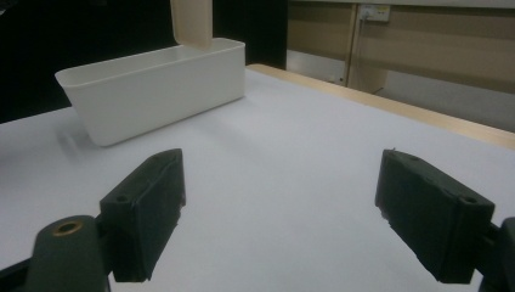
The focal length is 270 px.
Give me a length estimate for the bin at (151, 85). Measure in meters. Reply in plain English.
It measures roughly 0.256 m.
